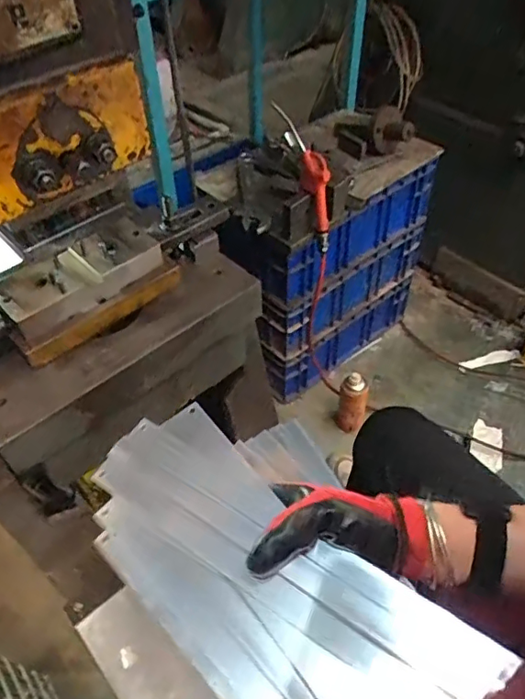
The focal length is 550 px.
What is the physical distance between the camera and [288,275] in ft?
3.659

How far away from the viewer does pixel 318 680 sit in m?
0.346

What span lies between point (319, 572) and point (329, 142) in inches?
47.28

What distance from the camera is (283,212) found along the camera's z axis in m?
1.009

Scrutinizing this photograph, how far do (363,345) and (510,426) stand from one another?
0.421 m

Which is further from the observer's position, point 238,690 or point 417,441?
point 417,441

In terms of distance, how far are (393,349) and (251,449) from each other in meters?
0.918

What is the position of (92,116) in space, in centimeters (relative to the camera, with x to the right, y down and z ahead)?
(-14.8, -20.3, 47.9)

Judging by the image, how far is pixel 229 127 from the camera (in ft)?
8.208

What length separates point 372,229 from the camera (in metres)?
1.236

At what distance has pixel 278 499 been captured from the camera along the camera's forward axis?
410 mm

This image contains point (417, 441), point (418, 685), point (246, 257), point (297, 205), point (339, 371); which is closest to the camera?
point (418, 685)

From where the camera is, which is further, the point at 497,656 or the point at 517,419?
the point at 517,419

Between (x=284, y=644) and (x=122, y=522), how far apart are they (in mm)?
143

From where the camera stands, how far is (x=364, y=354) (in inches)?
60.28

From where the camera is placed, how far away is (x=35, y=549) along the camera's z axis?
0.739 m

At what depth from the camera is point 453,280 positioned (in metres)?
1.615

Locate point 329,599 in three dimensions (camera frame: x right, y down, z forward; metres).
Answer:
(0.044, 0.166, 0.366)

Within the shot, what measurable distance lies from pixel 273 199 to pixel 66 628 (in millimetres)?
938

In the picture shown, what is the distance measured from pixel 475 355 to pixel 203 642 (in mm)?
1313

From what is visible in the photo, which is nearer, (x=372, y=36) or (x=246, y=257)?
(x=246, y=257)

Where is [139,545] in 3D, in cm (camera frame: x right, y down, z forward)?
(-8.8, 14.1, 39.8)

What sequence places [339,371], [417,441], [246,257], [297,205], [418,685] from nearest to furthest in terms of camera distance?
[418,685] < [417,441] < [297,205] < [246,257] < [339,371]
